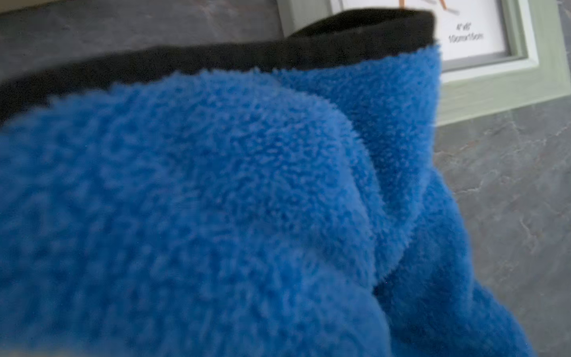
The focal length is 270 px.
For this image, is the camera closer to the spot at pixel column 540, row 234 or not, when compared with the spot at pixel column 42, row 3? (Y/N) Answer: N
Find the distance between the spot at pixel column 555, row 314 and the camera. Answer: Roughly 153 mm.
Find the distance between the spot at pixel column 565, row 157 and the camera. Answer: It's roughly 148 mm from the lens.
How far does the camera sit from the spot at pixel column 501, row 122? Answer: Estimated at 138 mm.
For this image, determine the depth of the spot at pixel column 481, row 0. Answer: Approximately 129 mm.
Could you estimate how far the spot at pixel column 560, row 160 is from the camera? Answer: It's 147 mm away.
